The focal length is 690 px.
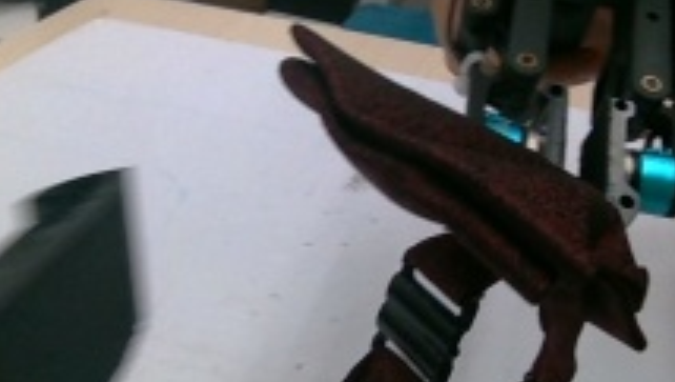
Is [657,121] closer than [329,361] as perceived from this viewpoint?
Yes

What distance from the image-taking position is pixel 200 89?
0.500 m

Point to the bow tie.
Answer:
(462, 184)

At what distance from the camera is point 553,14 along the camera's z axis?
0.216m

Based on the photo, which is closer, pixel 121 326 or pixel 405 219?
pixel 121 326

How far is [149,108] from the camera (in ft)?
1.551

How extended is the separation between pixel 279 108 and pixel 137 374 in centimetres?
23.8

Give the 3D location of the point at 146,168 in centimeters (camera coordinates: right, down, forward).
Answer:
(-11.4, -1.4, 41.4)

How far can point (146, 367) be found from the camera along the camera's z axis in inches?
11.59

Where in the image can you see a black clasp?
(421, 317)

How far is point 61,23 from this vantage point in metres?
0.638

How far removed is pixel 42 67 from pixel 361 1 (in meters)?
1.684

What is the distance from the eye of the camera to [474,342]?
317 mm

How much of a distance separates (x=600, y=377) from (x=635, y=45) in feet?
0.584

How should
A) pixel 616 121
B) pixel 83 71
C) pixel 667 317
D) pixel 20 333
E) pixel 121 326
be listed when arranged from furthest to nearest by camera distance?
pixel 83 71
pixel 667 317
pixel 616 121
pixel 121 326
pixel 20 333

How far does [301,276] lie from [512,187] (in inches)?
9.41

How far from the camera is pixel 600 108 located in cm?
18.2

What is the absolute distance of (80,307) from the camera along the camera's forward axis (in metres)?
0.080

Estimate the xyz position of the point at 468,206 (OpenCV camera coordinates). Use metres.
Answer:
(0.022, 0.003, 0.116)
